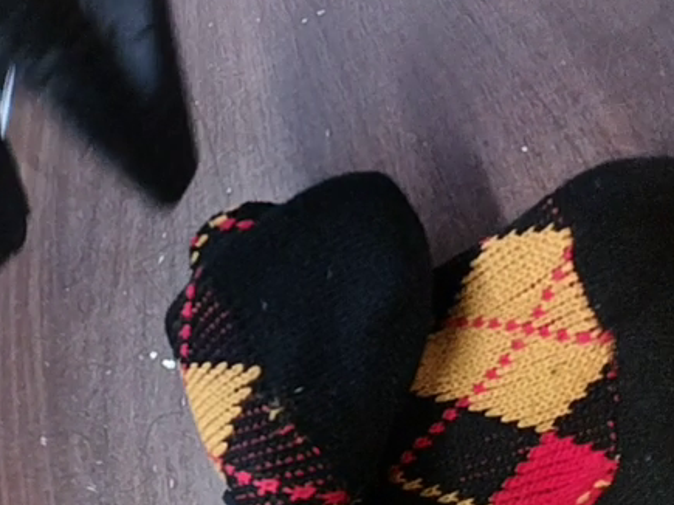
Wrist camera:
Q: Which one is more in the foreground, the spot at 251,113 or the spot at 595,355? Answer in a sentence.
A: The nearer one is the spot at 595,355.
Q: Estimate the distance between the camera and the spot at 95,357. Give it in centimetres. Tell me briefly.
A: 15.2cm, roughly.
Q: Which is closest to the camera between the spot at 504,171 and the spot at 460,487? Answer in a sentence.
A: That's the spot at 460,487.
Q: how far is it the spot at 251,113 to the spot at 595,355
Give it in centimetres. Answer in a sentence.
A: They're about 11.2cm apart.
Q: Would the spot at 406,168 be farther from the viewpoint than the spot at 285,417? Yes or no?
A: Yes
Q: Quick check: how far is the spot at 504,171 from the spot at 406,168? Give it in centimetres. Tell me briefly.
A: roughly 2.2cm
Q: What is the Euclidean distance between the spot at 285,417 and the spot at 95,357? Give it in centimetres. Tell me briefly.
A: ~10.4cm
